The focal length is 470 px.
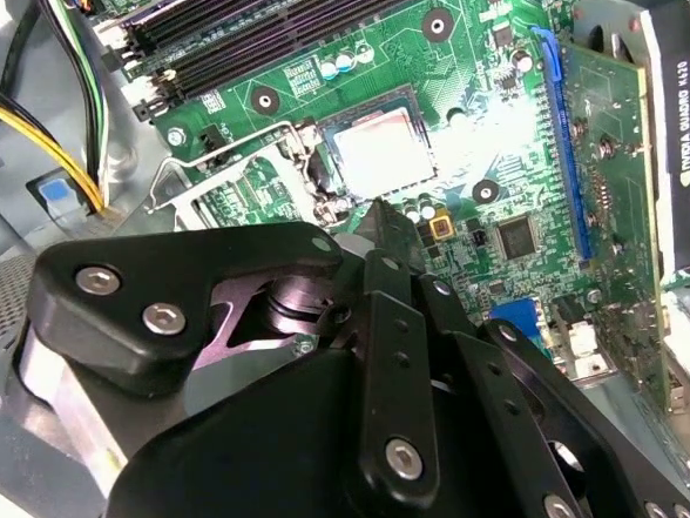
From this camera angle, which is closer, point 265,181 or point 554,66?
point 554,66

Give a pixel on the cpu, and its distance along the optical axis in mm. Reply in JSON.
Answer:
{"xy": [383, 147], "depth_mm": 198}

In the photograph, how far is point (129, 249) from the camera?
0.08m

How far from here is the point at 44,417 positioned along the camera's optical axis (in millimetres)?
82

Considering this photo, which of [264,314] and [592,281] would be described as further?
[592,281]

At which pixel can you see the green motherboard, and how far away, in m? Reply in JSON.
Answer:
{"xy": [529, 159], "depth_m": 0.205}

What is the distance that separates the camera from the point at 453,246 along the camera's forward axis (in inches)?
9.08

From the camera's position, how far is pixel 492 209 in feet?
0.72

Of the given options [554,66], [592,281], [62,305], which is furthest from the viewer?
[592,281]

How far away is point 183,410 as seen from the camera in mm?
74

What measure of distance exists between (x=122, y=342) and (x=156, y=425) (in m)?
0.01

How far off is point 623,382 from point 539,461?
16.8cm

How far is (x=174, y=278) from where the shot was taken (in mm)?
82

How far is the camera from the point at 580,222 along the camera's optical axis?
8.24 inches

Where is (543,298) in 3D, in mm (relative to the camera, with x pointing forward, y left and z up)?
(246, -106, -21)

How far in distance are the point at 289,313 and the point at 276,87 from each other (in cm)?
11.5

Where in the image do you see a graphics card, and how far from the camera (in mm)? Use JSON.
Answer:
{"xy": [635, 159], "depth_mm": 135}

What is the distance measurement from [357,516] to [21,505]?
0.10 meters

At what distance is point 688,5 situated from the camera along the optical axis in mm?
114

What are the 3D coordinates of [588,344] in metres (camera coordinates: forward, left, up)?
(0.229, -0.122, -0.043)
